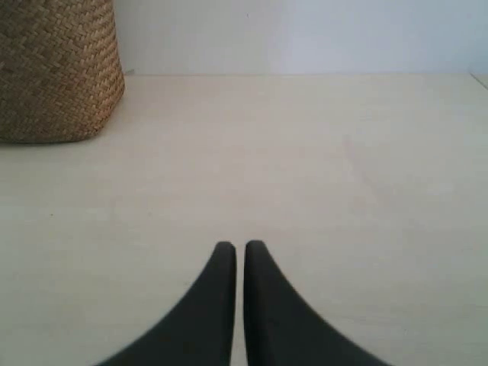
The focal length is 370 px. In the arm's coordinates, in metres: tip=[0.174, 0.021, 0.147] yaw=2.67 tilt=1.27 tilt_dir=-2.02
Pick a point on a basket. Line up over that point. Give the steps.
Basket: pixel (57, 69)
Spot straight below the gripper: below the picture
Offset right in the picture ≈ -0.212 m
Offset up in the picture ≈ 0.334 m
Picture right, in the arm's axes = (cos(yaw), sin(yaw)) = (cos(2.67), sin(2.67)) = (-0.891, 0.454)
Picture up, in the arm's axes = (-sin(yaw), cos(yaw)) = (-0.454, -0.891)
Move = offset right * picture right + offset up * picture up = -0.212 * (-0.891, 0.454) + 0.334 * (-0.454, -0.891) = (0.037, -0.394) m
Goal = tip + move = (0.174, 0.021) + (0.037, -0.394) = (0.211, -0.373) m
Distance to move = sqrt(0.037^2 + (-0.394)^2) = 0.396 m
Lined up before the move (within 0.02 m)? 0.396 >= 0.02, so no
